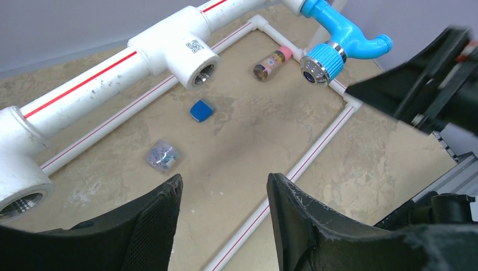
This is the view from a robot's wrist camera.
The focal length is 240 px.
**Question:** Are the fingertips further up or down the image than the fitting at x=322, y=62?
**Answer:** down

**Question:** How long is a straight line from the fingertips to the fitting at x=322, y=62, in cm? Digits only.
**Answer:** 15.0

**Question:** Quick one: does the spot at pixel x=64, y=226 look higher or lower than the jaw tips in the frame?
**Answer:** lower

